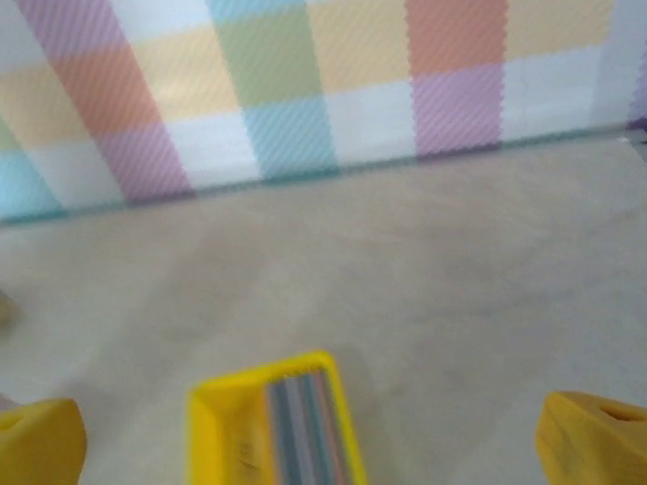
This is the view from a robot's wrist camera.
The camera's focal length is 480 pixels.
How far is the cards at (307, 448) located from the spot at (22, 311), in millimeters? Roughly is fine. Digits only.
338
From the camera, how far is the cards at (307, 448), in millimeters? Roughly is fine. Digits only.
266
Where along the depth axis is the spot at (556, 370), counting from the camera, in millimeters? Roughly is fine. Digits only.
318
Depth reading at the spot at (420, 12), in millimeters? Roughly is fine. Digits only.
440
